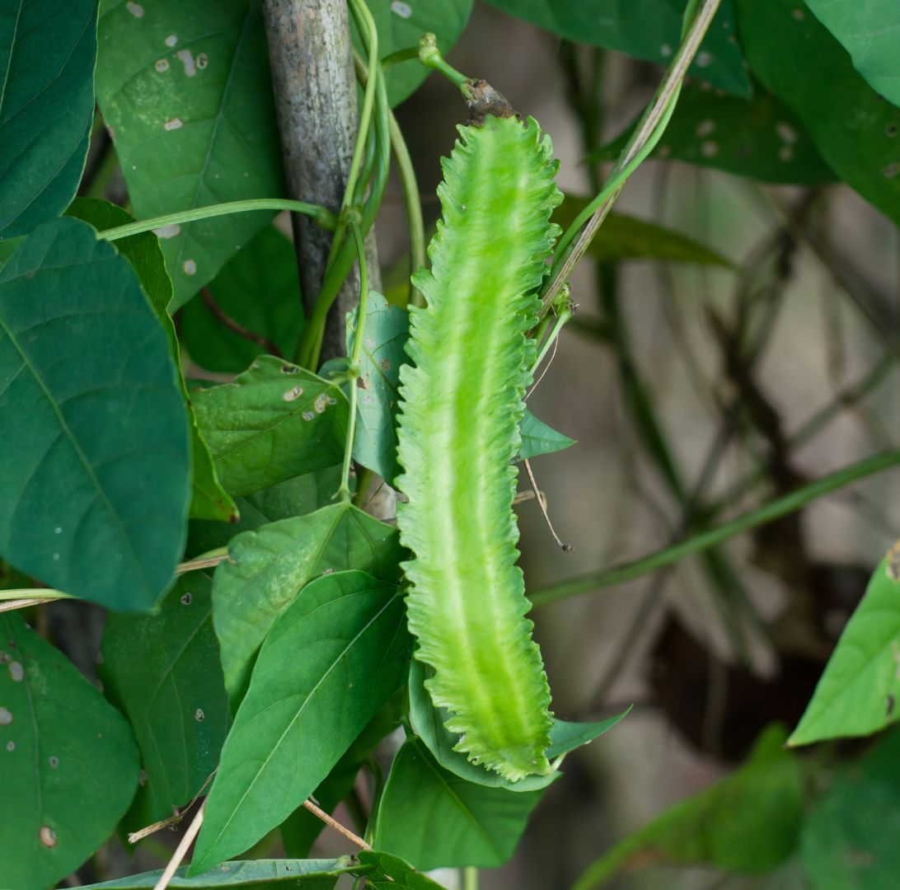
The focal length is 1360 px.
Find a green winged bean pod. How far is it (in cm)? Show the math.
Pixel: (478, 442)
Opposite edges: (473, 758), (487, 114)
Size in the image = sqrt((487 - 473)**2 + (758 - 114)**2) = 644 px
Real size ~ 16.0 cm
Distance from the camera = focal length * real size / size in the image = 1360 * 16.0 / 644 = 33.8 cm
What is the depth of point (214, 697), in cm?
37.4
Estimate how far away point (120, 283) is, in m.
0.30
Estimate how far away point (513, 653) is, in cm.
33.8
